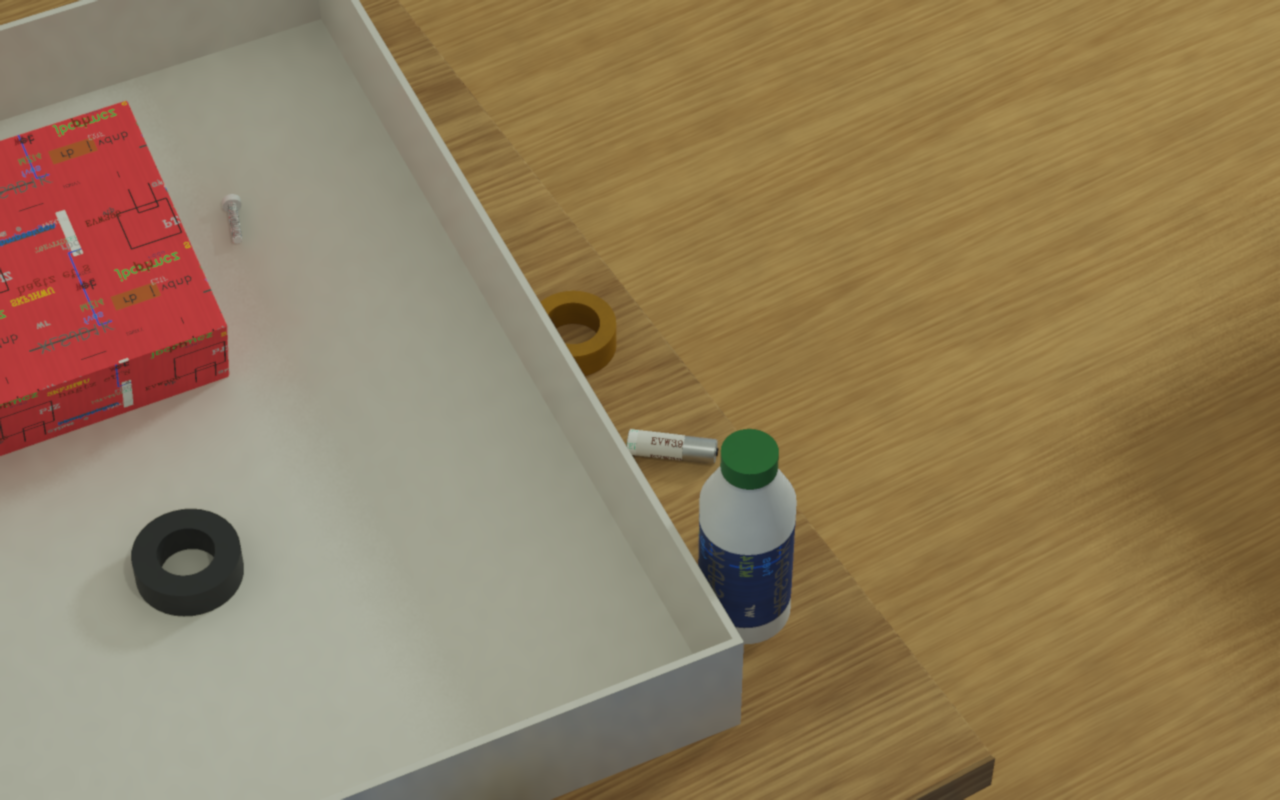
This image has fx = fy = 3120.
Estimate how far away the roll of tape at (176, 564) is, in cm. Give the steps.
Physical span ≈ 5.9 cm
Edges: (134, 573), (241, 551)
Span in pixels = √((241 − 134)² + (573 − 551)²) = 109 px
Depth = focal length × physical span ÷ span in pixels = 3120 × 5.9 ÷ 109 = 168.9 cm
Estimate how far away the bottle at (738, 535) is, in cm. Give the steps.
Physical span ≈ 5.0 cm
Edges: (699, 535), (794, 537)
Span in pixels = √((794 − 699)² + (537 − 535)²) = 95 px
Depth = focal length × physical span ÷ span in pixels = 3120 × 5.0 ÷ 95 = 164.2 cm
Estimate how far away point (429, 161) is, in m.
1.86
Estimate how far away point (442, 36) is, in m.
3.06
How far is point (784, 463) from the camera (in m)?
2.71
